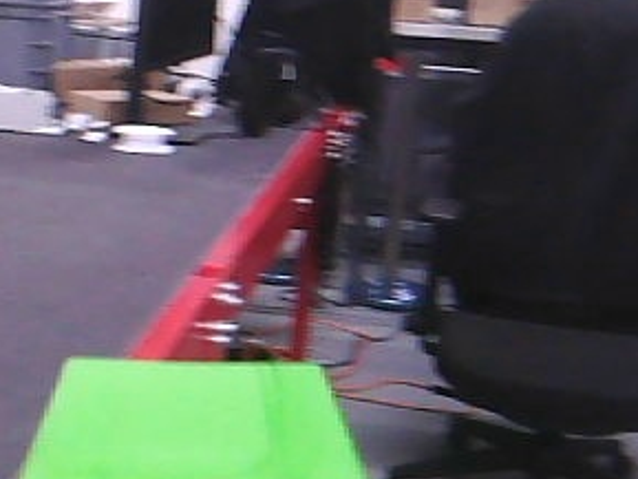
- the depth at point (360, 1) (m)?
- 2.92 meters
- which is deeper point (294, 471) or point (54, 71)
- Point (54, 71)
- Estimate the distance that separates point (54, 71) and point (360, 1). Measure in m.
- 0.84 meters
- Give me the depth of point (146, 177). Measure in m.
- 1.84 meters
- Say how far point (16, 407) is from point (146, 177). Measure in m.
- 1.04 meters
- Which one is more in the foreground, point (16, 407) or point (537, 367)?
- Point (16, 407)
